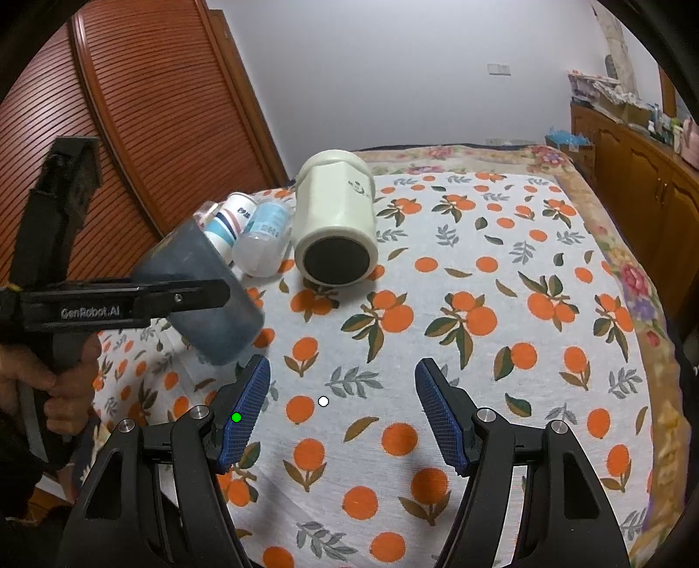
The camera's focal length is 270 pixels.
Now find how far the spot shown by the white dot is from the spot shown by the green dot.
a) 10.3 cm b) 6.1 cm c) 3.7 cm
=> a)
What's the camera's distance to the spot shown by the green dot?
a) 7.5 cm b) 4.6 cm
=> a)
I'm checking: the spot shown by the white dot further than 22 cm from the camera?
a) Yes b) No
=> b)
